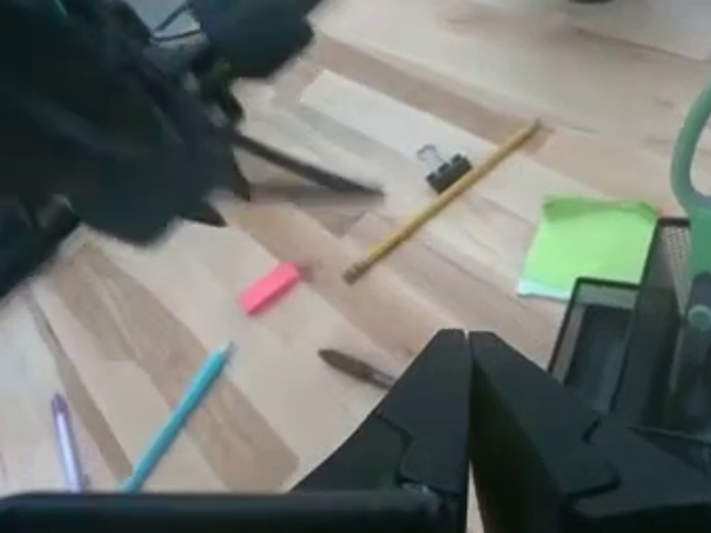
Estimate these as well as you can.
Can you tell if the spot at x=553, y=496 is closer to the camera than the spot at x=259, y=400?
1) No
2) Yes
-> 2) Yes
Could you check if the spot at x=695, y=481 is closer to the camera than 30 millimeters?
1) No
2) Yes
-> 1) No
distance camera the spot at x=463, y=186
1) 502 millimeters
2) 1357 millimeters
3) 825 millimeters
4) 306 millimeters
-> 1) 502 millimeters
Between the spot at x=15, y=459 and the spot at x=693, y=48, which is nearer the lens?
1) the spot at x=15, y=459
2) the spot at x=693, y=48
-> 2) the spot at x=693, y=48
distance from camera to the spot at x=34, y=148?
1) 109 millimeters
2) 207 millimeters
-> 2) 207 millimeters
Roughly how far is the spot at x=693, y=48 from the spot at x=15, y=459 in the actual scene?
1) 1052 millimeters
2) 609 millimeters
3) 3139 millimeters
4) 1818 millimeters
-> 2) 609 millimeters
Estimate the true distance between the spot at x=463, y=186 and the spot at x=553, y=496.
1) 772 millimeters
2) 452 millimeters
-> 2) 452 millimeters
